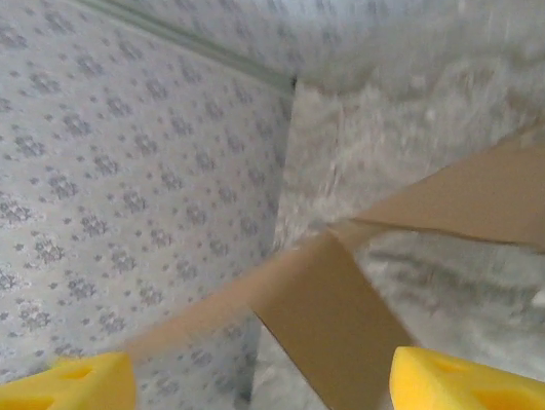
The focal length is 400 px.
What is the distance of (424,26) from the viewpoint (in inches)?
25.06

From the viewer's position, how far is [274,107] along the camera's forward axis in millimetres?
961

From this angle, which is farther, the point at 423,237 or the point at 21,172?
the point at 21,172

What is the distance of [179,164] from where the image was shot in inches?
32.35

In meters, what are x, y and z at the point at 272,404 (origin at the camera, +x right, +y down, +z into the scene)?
(0.000, 0.379, 0.748)

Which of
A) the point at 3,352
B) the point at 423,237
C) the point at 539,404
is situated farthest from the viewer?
the point at 3,352

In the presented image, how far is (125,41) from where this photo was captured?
2.557ft

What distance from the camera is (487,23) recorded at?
0.546m

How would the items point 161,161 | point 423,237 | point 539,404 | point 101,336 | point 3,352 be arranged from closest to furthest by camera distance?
1. point 539,404
2. point 423,237
3. point 3,352
4. point 101,336
5. point 161,161

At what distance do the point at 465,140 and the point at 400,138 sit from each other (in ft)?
0.359

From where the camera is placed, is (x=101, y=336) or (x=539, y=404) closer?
(x=539, y=404)

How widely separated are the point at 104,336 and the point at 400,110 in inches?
25.58

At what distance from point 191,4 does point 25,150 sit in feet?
1.307

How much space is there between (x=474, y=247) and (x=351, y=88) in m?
0.386

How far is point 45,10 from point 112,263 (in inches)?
18.45

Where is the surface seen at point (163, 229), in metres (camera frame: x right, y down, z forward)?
(-0.218, 0.050, 0.795)

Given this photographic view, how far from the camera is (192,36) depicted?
0.835 metres

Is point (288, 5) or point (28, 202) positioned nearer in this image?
point (28, 202)

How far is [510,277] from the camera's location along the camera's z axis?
0.451m

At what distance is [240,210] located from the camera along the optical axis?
2.932ft

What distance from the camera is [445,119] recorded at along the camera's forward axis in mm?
566

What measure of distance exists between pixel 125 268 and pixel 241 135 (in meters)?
0.383

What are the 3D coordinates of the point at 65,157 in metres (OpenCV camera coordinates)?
(-0.372, -0.085, 0.705)
